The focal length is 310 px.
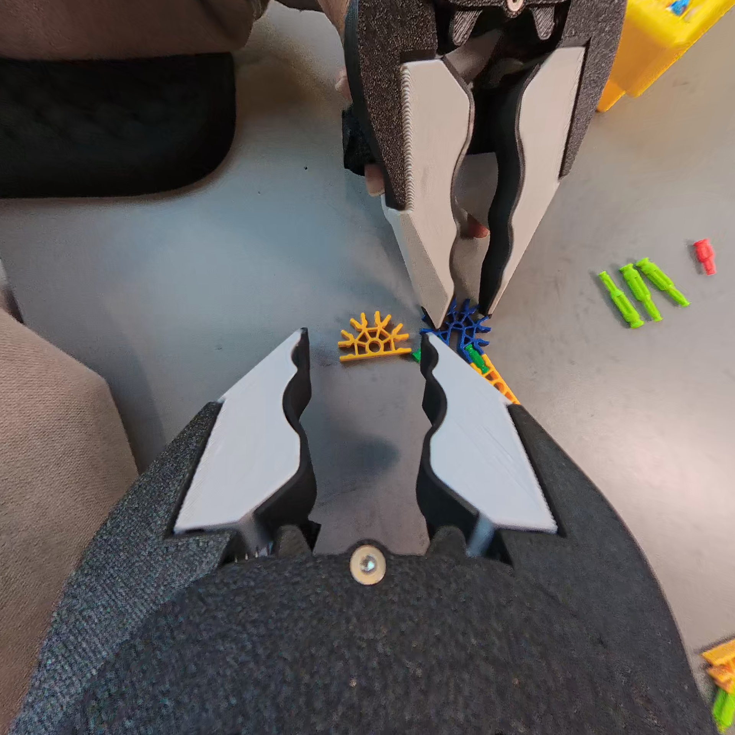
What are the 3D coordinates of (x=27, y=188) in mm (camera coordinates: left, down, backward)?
(171, -90, -155)

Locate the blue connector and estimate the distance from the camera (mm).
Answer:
[461, 322], 165 mm

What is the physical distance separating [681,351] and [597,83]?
15.4 centimetres

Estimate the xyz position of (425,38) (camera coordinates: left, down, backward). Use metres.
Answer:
(-0.017, -0.098, -0.092)

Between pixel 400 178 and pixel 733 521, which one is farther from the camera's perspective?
pixel 733 521

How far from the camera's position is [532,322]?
176mm

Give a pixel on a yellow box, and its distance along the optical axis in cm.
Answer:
(652, 47), 15.1 cm

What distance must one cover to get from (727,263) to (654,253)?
50 millimetres

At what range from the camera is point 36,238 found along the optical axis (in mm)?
158

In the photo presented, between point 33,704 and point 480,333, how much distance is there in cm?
18.1

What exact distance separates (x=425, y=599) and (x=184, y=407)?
0.146m

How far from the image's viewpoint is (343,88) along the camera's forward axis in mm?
129

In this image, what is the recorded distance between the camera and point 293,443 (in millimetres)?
79

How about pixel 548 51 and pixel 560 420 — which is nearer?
pixel 548 51

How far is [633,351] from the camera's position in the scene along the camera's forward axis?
179mm

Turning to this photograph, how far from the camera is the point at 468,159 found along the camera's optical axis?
18.4cm

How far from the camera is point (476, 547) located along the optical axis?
0.218 ft

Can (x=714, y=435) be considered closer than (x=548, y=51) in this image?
No

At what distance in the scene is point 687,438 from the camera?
0.573 feet
